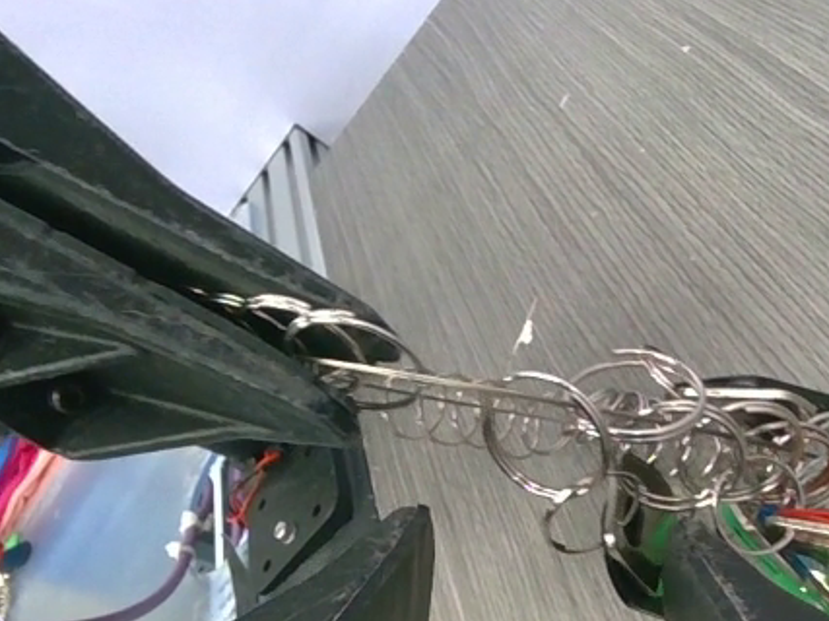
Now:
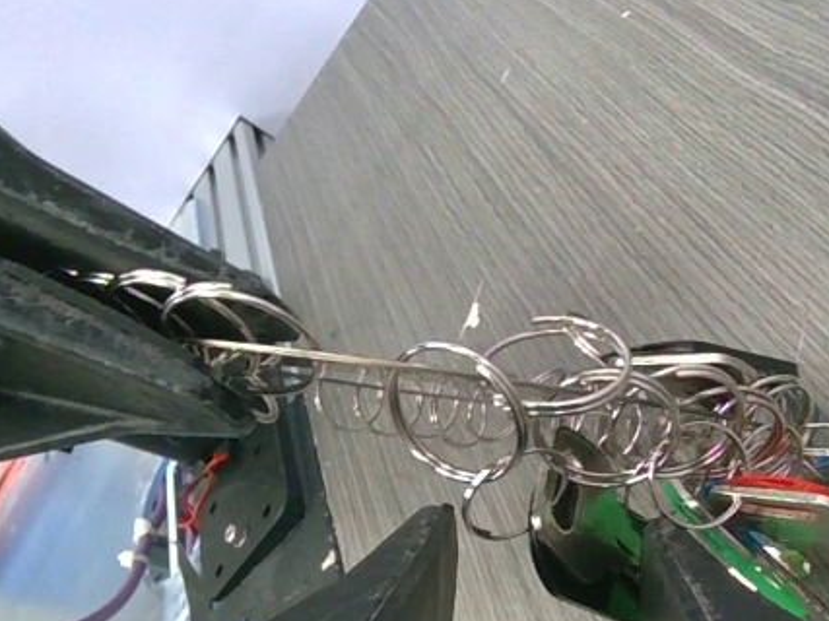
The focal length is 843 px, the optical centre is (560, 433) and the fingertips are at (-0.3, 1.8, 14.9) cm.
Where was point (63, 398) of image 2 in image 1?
[176, 403]
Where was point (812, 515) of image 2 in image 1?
out of view
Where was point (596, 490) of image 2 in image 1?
[664, 512]
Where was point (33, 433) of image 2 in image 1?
[147, 433]
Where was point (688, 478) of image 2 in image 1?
[746, 504]
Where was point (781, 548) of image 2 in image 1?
[827, 571]
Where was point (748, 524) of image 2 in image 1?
[798, 550]
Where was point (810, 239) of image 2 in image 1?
out of view
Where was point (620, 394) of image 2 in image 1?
[693, 425]
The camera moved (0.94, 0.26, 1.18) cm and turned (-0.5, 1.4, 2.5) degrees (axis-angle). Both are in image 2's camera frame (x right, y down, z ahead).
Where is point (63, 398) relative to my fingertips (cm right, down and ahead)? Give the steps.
Same point in image 1: (176, 403)
Lens distortion: small
Corrected for the turn = (176, 403) rotated by (0.5, -1.4, -2.5) degrees = (150, 413)
Disparity in x = 150 - 63 = 87 px
Pixels from centre = 150 - 560 = -410 px
Depth = (focal length * move right - pixels from centre * move ahead) / disparity = (843 * 0.94 - (-410) * 1.18) / 87 = (792.42 - (-483.8)) / 87 = 1276.22 / 87 = 14.7 cm
Right of the camera = (x - centre x) * depth / focal length = (63 - 560) * 14.7 / 843 = -8.7 cm
Down from the camera = (y - centre y) * depth / focal length = (398 - 433) * 14.7 / 843 = -0.6 cm
Offset = (right, down, depth) - fingertips = (-8.7, -0.6, 14.7) - (-0.3, 1.8, 14.9) = (-8.4, -2.4, -0.2) cm
Between the fingers? no
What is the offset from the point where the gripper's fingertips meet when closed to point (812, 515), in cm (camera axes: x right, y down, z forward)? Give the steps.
Same point in image 1: out of view, so can't triangulate
Estimated depth: about 14.9 cm
Right of the camera = (x - centre x) * depth / focal length = (812 - 560) * 14.9 / 843 = 4.5 cm
Down from the camera = (y - centre y) * depth / focal length = (515 - 433) * 14.9 / 843 = 1.4 cm
Offset = (right, down, depth) - fingertips = (4.5, 1.4, 14.9) - (-0.3, 1.8, 14.9) = (4.8, -0.4, 0.0) cm
Between the fingers? maybe
